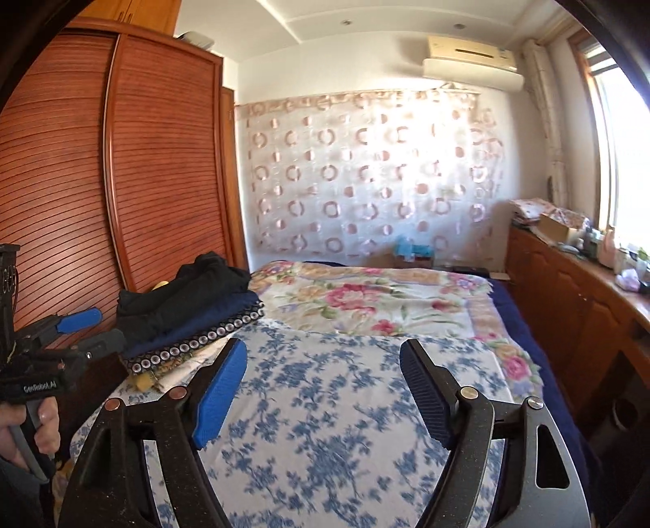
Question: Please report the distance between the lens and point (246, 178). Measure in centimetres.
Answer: 226.4cm.

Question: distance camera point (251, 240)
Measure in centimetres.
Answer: 249.9cm.

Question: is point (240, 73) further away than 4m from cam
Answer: No.

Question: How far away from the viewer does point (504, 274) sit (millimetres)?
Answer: 1855mm.

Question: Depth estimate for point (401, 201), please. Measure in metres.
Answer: 2.014m.

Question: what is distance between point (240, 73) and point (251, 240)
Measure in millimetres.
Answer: 1897mm.

